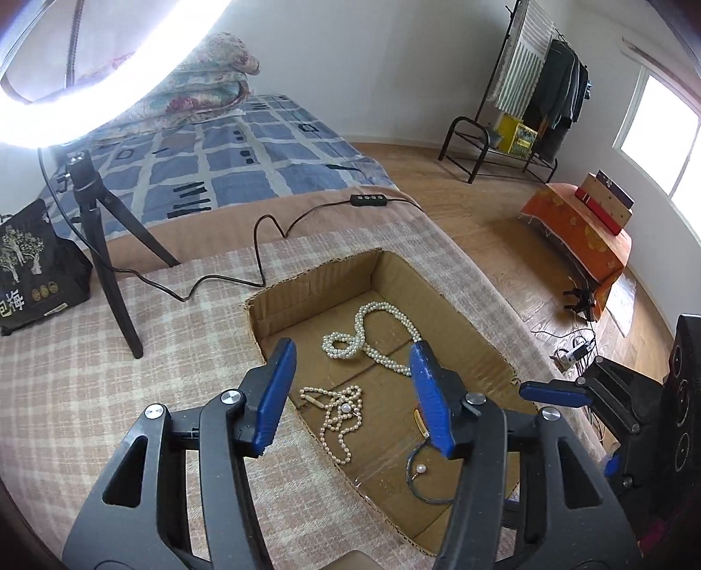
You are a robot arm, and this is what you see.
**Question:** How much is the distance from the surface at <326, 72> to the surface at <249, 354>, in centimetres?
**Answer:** 151.8

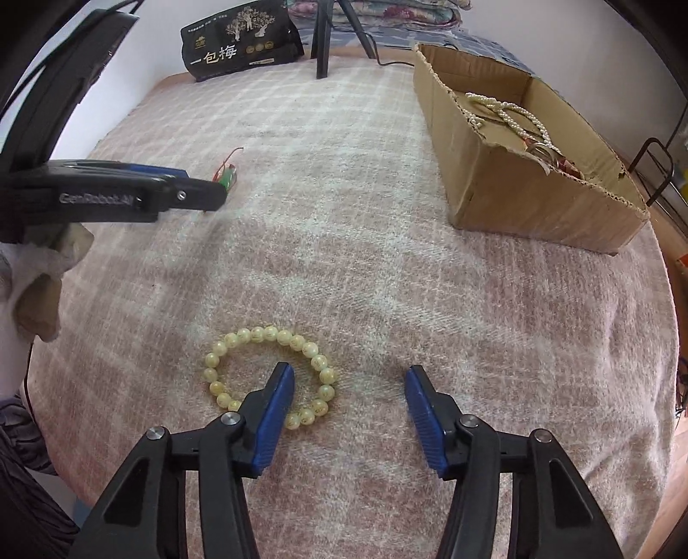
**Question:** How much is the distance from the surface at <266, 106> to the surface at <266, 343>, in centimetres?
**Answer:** 27.1

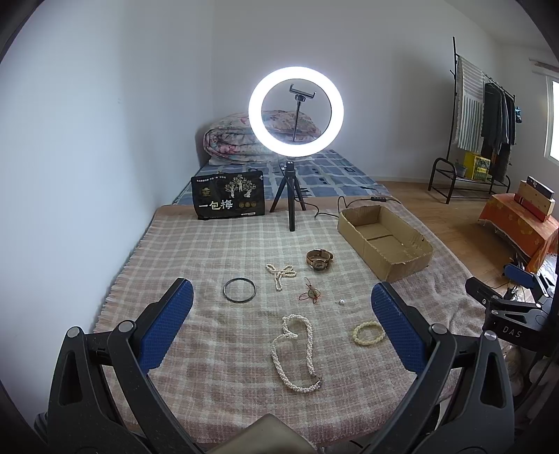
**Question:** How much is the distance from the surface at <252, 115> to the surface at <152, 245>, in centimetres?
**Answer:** 47.0

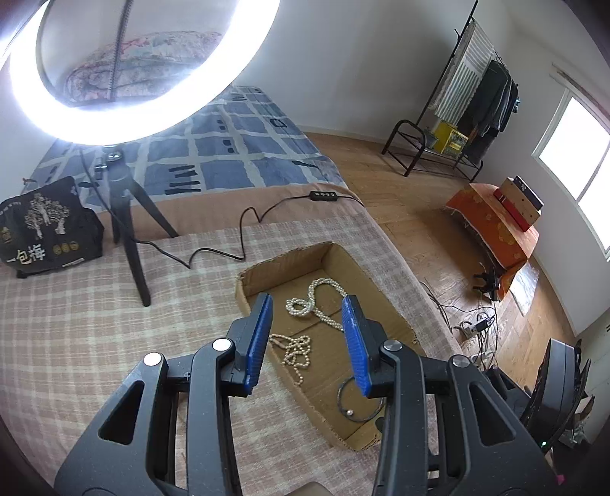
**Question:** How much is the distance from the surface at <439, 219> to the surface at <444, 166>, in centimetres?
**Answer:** 144.7

